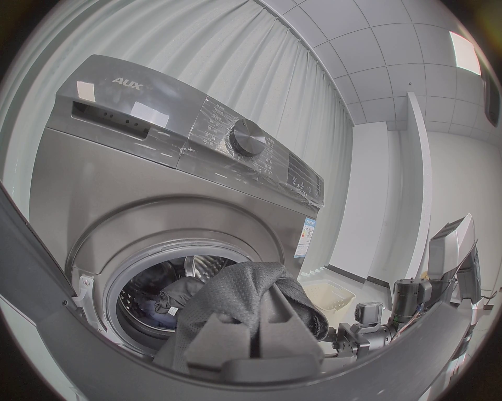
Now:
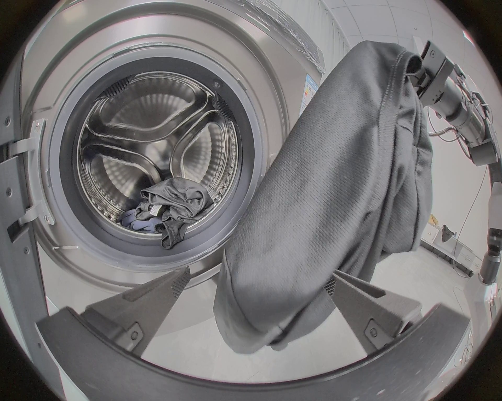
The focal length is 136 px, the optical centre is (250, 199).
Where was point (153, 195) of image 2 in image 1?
[171, 298]
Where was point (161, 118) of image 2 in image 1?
hidden
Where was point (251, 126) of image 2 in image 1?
hidden
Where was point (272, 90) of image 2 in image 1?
[274, 248]
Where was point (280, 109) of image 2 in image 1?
[278, 258]
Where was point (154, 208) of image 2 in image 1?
[172, 310]
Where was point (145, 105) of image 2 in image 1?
hidden
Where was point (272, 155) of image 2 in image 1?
hidden
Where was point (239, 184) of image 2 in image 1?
hidden
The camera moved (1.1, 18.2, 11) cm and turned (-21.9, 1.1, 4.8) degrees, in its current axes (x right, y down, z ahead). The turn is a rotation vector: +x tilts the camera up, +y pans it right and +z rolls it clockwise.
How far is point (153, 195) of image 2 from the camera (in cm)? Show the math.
In image 1: (171, 298)
Lens distortion: too large to triangulate
Estimated depth ≈ 27.6 cm
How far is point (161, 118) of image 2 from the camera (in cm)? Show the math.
In image 1: hidden, so can't triangulate
Estimated depth ≈ 32.1 cm
